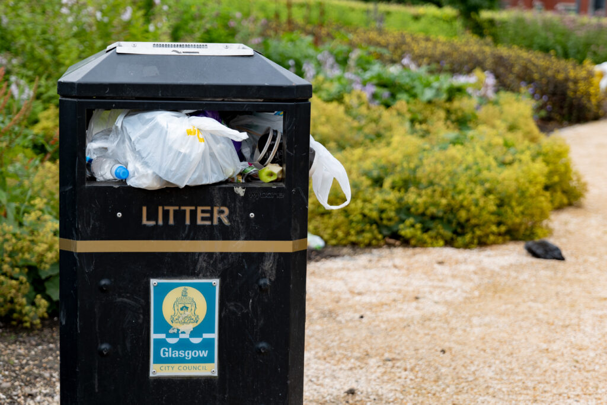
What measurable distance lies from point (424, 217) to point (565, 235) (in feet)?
4.99

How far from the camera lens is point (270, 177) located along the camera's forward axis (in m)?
4.58

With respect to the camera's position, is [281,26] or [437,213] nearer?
[437,213]

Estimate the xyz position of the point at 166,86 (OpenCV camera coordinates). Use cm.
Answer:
(-42, -35, 425)

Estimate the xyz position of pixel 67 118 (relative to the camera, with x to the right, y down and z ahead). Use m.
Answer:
(-0.72, -0.25, 4.25)

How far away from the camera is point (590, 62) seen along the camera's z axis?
87.4ft

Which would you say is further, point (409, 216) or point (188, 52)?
point (409, 216)

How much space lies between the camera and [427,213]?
11.0 meters

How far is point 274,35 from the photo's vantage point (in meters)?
22.3

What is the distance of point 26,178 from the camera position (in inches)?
322

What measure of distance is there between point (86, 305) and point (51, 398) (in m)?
2.00

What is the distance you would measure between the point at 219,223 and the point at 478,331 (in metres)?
3.87

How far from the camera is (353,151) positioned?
39.7 ft

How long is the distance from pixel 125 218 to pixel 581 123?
1904 centimetres

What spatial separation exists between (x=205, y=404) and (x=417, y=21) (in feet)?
127

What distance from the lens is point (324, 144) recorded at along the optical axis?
1277 cm

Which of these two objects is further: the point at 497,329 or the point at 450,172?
the point at 450,172

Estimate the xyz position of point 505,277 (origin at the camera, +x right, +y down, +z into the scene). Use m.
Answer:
(1.41, 0.53, 9.73)

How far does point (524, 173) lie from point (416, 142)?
3.21ft

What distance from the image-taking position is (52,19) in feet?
40.3

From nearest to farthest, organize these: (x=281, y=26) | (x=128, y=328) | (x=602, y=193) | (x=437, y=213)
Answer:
(x=128, y=328) → (x=437, y=213) → (x=602, y=193) → (x=281, y=26)

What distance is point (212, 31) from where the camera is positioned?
707 inches

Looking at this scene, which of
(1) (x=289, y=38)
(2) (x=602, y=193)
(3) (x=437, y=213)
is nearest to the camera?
(3) (x=437, y=213)
